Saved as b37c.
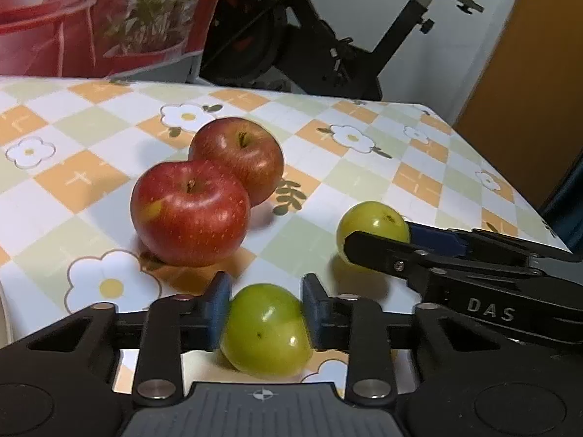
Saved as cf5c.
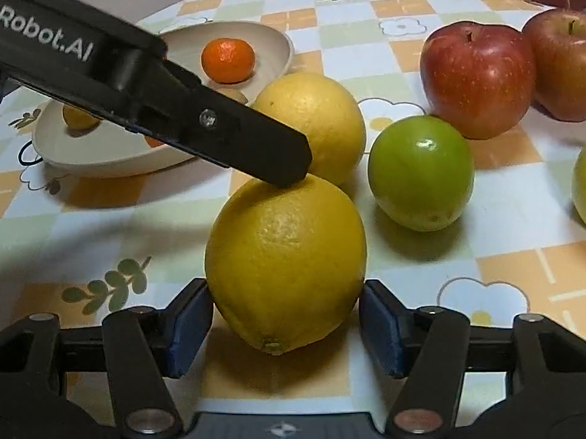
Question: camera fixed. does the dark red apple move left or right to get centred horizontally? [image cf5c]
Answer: left

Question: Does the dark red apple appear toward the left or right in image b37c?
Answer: left

